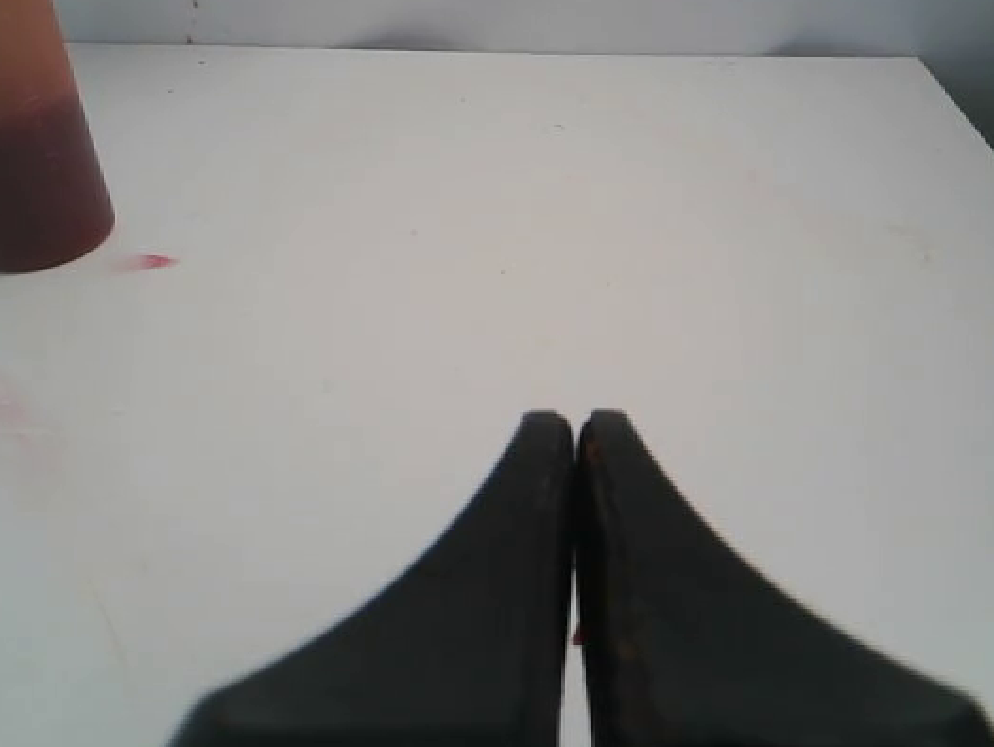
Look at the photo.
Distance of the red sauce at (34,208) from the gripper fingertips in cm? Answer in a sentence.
Distance is 41 cm.
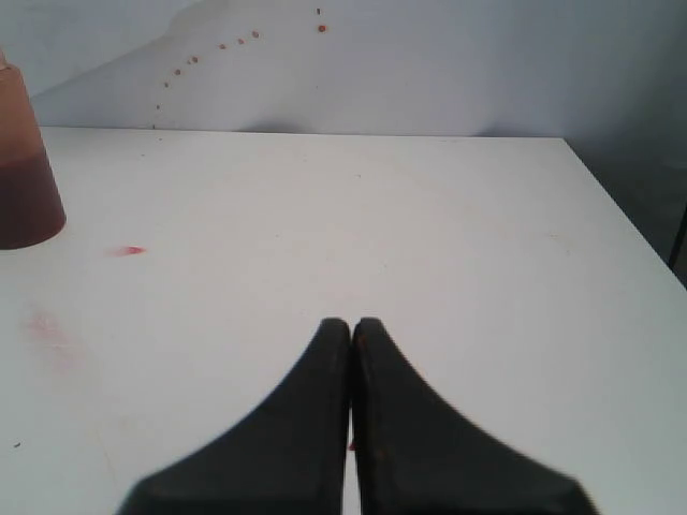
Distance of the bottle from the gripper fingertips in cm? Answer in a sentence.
Distance is 42 cm.
